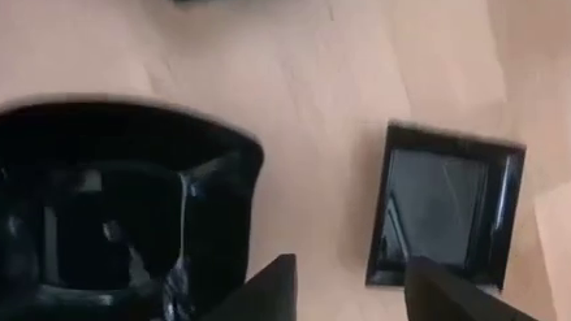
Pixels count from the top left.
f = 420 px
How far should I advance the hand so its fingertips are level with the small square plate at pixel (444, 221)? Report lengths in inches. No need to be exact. 3 inches
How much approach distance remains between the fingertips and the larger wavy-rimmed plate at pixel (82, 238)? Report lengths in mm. 35 millimeters
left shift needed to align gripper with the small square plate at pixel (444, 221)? no
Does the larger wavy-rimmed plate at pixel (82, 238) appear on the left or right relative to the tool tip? left
